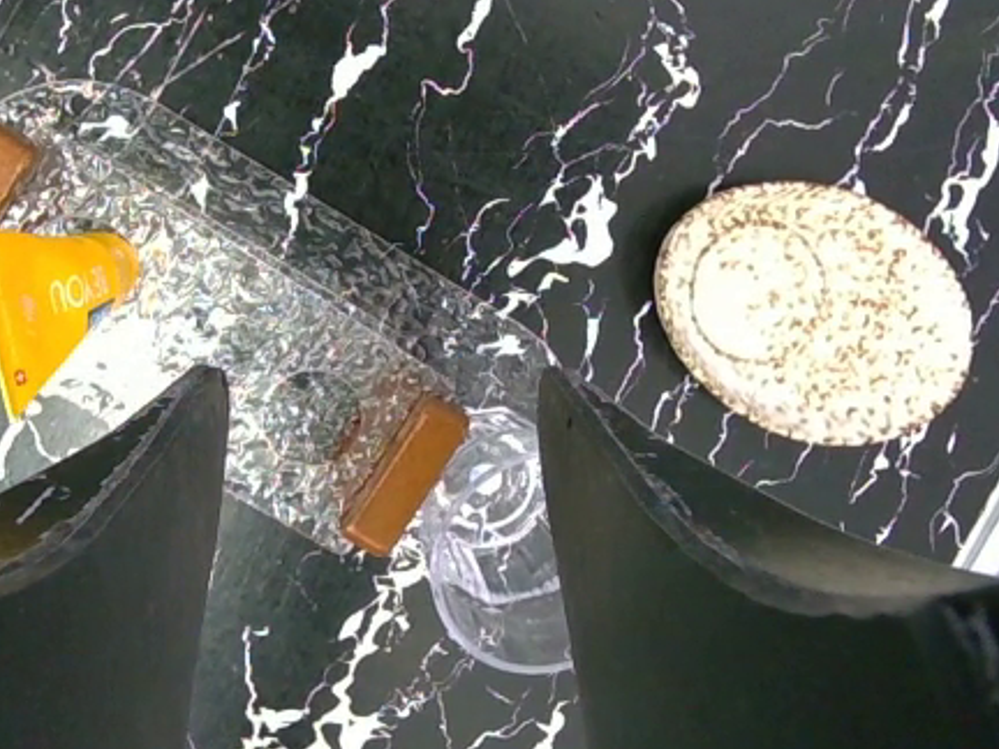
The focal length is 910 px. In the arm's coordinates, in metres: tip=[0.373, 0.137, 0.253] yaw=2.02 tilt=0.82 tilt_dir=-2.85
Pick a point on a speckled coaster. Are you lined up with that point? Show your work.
Speckled coaster: at (812, 308)
Spot straight below the gripper: (316, 300)
Gap right in the image ≈ 0.235 m
Gap up in the image ≈ -0.016 m
Image right, in the arm's axes = (cos(yaw), sin(yaw)) = (cos(2.02), sin(2.02)) = (-0.434, 0.901)
Image up, in the arm's axes = (-sin(yaw), cos(yaw)) = (-0.901, -0.434)
Move = gap right · image right + gap up · image up = 0.235 · (-0.434, 0.901) + (-0.016) · (-0.901, -0.434) = (-0.088, 0.219) m
Goal = tip + move = (0.373, 0.137) + (-0.088, 0.219) = (0.285, 0.356) m
Distance to move = √((-0.088)² + 0.219²) = 0.236 m
Lined up (within 0.02 m)? 0.236 ≥ 0.02, so no
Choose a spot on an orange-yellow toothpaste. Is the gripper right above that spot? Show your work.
Orange-yellow toothpaste: at (38, 306)
Spot straight below the gripper: (316, 300)
Gap right in the image ≈ -0.077 m
Gap up in the image ≈ 0.006 m
Image right, in the arm's axes = (cos(yaw), sin(yaw)) = (cos(2.02), sin(2.02)) = (-0.434, 0.901)
Image up, in the arm's axes = (-sin(yaw), cos(yaw)) = (-0.901, -0.434)
Move = gap right · image right + gap up · image up = -0.077 · (-0.434, 0.901) + 0.006 · (-0.901, -0.434) = (0.028, -0.072) m
Goal = tip + move = (0.373, 0.137) + (0.028, -0.072) = (0.401, 0.065) m
Distance to move = √(0.028² + (-0.072)²) = 0.077 m
Lined up (within 0.02 m)? 0.077 ≥ 0.02, so no
